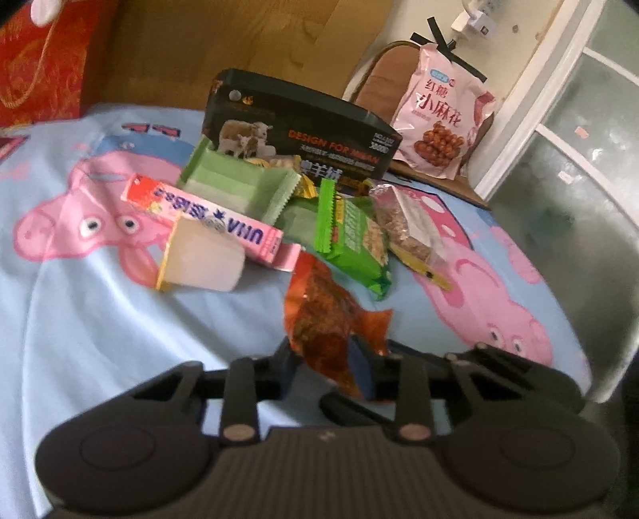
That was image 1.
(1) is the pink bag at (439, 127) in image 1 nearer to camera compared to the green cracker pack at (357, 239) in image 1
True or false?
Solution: false
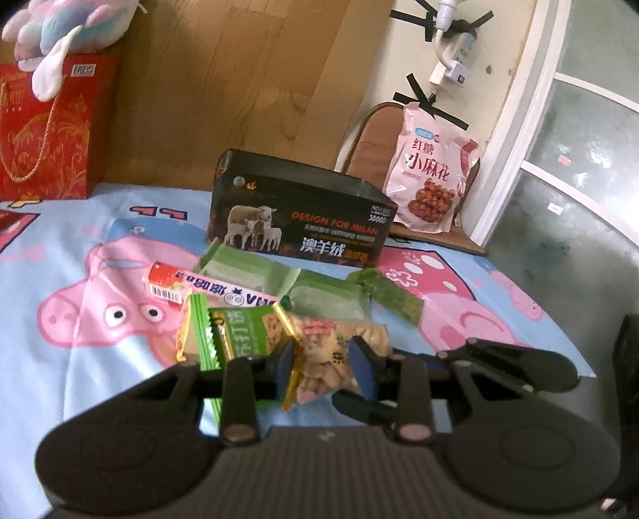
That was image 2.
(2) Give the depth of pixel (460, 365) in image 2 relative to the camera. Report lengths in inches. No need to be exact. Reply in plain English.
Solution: 3 inches, roughly.
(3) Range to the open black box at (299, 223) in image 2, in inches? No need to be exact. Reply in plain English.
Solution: The open black box at (299, 223) in image 2 sits about 12 inches away.
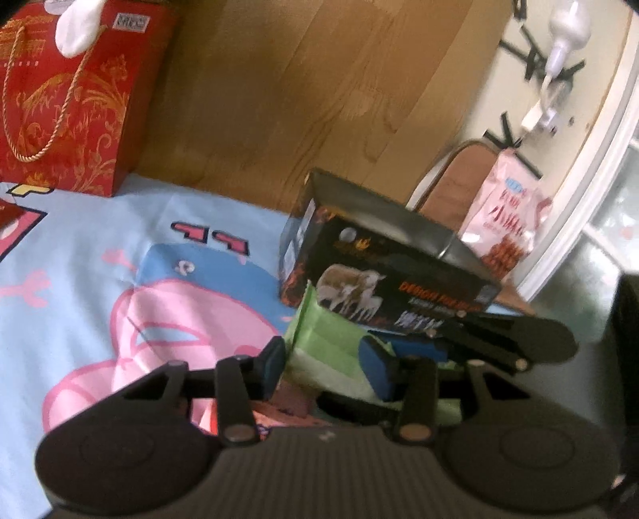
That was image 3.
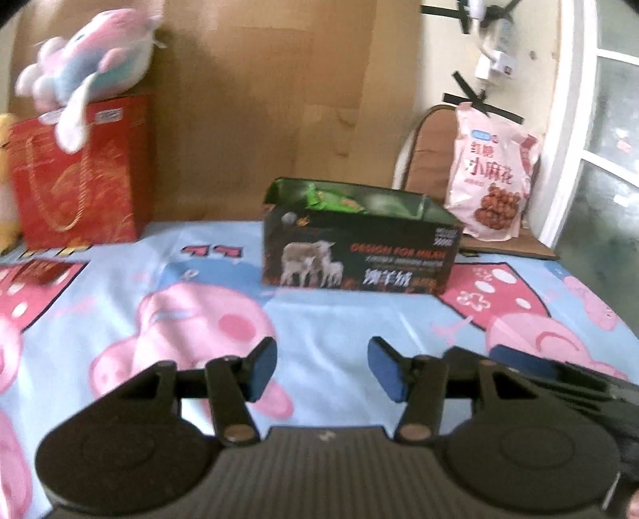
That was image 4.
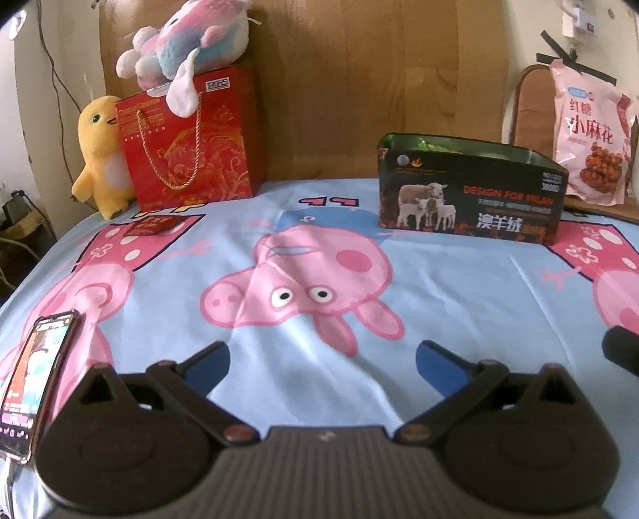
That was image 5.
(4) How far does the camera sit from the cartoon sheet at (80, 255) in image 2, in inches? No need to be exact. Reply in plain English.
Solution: It's roughly 8 inches from the lens.
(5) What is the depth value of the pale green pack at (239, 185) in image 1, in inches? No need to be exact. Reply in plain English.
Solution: The camera is 8 inches from the pale green pack at (239, 185) in image 1.
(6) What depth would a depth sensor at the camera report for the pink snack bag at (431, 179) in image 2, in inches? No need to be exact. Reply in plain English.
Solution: Roughly 20 inches from the viewpoint.
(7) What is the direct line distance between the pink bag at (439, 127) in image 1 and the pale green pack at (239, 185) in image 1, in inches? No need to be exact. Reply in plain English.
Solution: Roughly 16 inches.
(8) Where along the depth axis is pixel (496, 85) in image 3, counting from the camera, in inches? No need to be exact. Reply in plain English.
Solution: Its depth is about 14 inches.
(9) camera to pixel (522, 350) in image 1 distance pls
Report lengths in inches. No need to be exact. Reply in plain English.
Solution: Roughly 10 inches.
